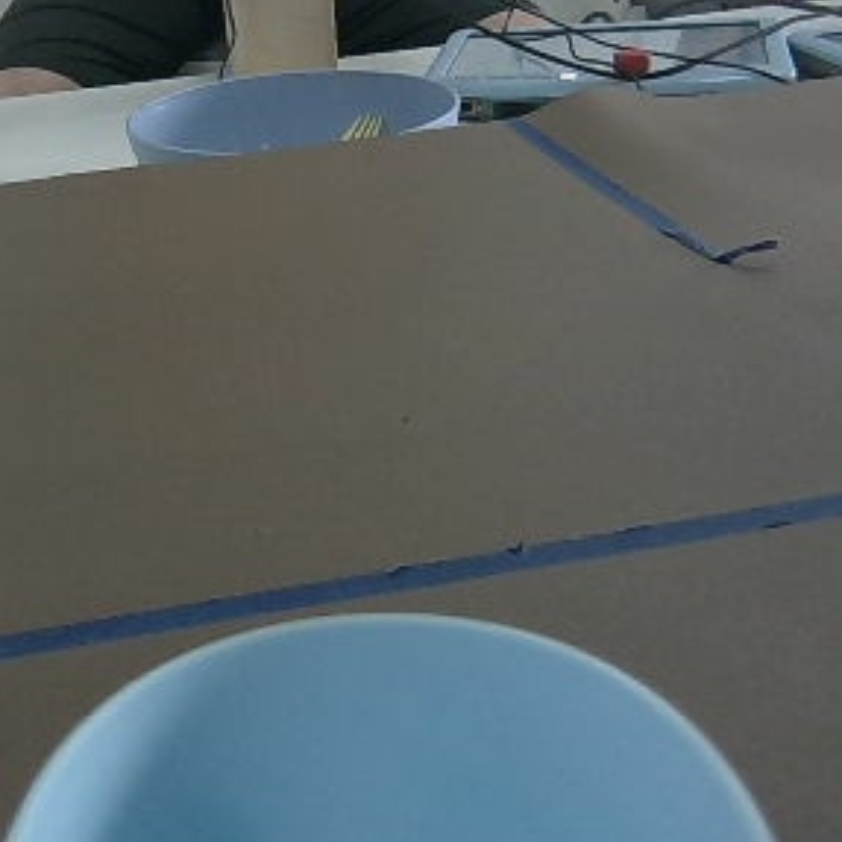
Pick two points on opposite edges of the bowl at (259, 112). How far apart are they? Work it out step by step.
True size ≈ 19.8 cm
Edge pixels: (126, 128), (453, 92)
Size in the image = √((453 - 126)² + (128 - 92)²) = 329 px
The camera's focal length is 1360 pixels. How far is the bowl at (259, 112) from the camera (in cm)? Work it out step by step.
Distance = focal length · true size / size in the image = 1360 · 19.8 / 329 = 81.8 cm
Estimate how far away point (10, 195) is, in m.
0.67
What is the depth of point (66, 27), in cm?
145.1
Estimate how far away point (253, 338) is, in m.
0.48
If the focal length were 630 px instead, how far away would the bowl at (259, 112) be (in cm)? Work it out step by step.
Distance = focal length · true size / size in the image = 630 · 19.8 / 329 = 37.9 cm
